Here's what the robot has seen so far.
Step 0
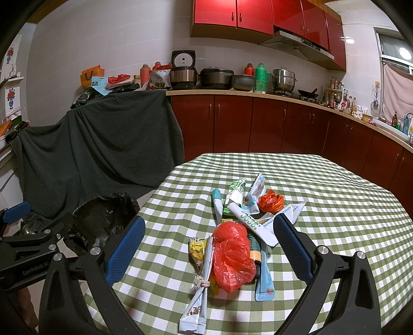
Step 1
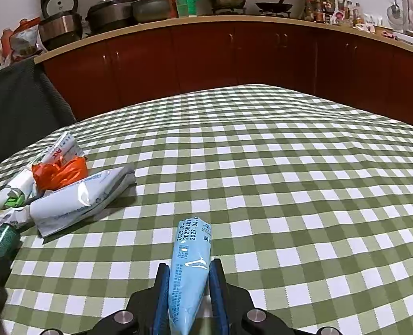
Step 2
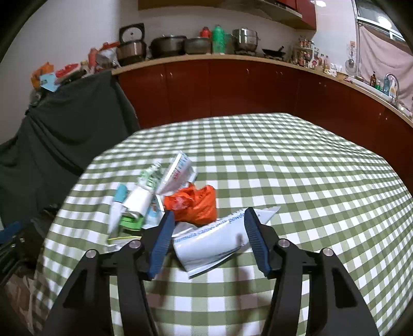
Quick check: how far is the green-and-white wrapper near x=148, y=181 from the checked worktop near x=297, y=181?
20.3 centimetres
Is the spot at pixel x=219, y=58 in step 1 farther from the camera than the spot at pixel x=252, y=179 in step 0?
Yes
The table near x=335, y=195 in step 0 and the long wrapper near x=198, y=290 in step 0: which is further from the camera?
The table
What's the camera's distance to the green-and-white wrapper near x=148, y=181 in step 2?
17.7 centimetres
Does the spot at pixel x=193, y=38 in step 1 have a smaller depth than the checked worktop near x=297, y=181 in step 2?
No
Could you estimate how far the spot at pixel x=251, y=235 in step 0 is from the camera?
19.6 centimetres
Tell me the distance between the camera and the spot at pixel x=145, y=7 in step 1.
110.0 centimetres
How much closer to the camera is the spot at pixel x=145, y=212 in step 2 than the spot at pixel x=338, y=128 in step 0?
114.7 centimetres
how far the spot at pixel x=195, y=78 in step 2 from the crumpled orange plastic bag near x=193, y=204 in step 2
118.1 centimetres
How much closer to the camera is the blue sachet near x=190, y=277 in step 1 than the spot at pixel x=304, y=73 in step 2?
113.5 centimetres
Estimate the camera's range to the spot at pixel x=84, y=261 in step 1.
14.9 centimetres
